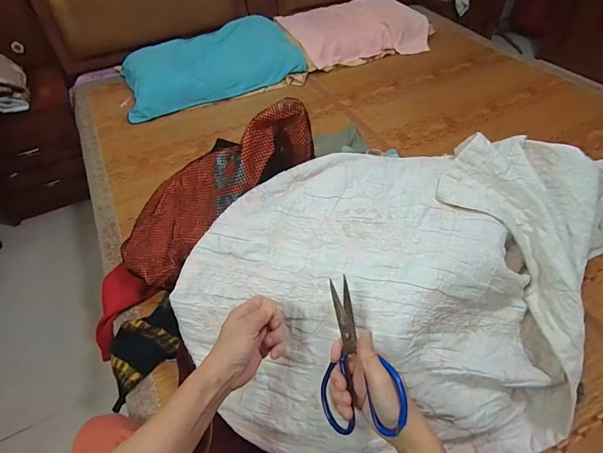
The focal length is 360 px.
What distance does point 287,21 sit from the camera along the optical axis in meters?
1.600

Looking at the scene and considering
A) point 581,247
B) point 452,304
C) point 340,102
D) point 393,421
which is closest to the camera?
point 393,421

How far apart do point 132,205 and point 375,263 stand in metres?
0.771

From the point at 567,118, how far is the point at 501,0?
104.6 cm

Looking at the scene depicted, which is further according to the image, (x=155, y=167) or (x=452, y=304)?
(x=155, y=167)

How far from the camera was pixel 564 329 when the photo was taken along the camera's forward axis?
22.10 inches

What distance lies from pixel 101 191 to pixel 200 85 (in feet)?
1.884

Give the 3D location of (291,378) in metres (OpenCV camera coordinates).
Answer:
(-0.015, 0.227, 0.536)

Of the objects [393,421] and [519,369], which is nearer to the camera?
[393,421]

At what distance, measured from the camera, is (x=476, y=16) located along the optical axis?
1854 millimetres

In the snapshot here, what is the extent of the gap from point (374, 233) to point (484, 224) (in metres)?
0.167

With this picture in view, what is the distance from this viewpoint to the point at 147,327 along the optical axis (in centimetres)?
72.9

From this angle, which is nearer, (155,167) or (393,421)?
(393,421)

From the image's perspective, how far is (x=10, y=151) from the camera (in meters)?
1.334

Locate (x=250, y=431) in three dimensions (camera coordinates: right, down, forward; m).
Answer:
(-0.080, 0.322, 0.563)

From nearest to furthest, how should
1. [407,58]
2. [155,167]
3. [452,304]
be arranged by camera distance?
[452,304] < [155,167] < [407,58]

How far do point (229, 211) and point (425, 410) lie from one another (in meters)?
0.436

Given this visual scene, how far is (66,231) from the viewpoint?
1.616m

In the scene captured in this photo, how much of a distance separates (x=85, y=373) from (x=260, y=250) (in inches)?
39.20

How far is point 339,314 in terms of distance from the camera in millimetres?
471

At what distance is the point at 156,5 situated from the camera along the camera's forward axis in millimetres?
1458

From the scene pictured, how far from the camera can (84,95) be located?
1398 millimetres

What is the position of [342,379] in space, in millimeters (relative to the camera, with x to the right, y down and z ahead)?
(50, 188, 444)
